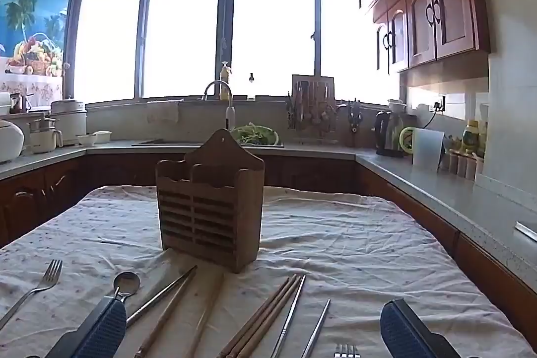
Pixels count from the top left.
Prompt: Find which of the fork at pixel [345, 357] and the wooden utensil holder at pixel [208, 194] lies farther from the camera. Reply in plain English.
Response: The wooden utensil holder is further away.

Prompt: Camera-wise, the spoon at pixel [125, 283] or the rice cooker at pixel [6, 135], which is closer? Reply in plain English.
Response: The spoon.

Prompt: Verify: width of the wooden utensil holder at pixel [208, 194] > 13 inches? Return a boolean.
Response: False

